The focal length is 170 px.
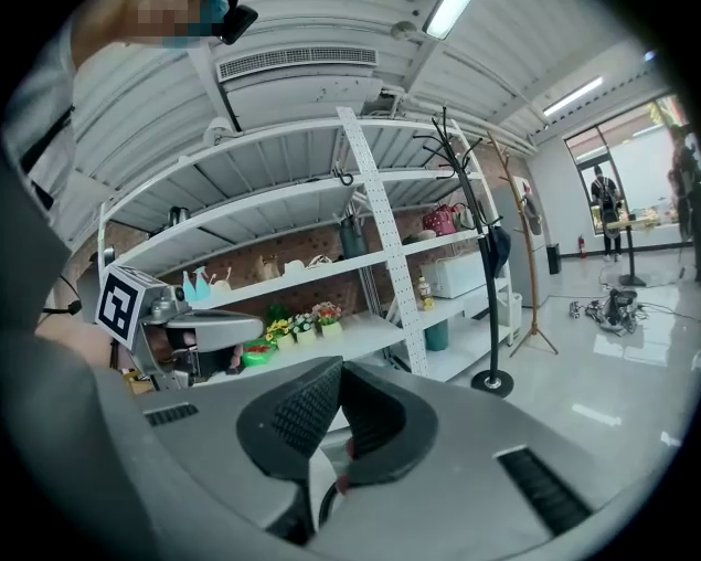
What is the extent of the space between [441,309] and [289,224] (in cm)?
120.2

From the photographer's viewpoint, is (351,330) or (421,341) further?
(351,330)

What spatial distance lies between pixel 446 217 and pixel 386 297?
0.84m

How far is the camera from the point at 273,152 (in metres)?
0.86

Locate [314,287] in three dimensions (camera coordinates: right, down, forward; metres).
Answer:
(-0.310, 0.061, 1.391)

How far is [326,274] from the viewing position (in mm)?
751

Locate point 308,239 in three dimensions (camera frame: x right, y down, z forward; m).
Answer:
(-0.356, -0.353, 1.364)

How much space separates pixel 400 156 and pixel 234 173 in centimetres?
136.4

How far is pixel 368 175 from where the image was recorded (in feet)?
2.59

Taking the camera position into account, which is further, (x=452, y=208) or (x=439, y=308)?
(x=452, y=208)

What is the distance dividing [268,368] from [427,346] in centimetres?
114.7

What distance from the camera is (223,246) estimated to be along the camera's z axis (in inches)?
44.05

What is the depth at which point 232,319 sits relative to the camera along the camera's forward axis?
0.16m

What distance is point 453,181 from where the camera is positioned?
3.480ft

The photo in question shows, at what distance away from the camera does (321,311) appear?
38.93 inches

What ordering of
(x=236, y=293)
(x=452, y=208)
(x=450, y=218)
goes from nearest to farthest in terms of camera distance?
(x=236, y=293), (x=450, y=218), (x=452, y=208)

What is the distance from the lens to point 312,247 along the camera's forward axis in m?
1.38

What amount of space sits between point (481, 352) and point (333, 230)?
152.2cm

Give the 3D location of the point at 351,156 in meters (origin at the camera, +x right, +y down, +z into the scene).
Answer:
(0.012, -1.001, 1.154)

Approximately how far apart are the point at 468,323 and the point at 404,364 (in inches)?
30.91

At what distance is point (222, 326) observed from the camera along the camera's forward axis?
14.8 cm

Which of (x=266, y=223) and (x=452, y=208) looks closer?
(x=266, y=223)

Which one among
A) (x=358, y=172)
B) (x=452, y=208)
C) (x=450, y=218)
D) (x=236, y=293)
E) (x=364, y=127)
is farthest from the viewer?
(x=358, y=172)
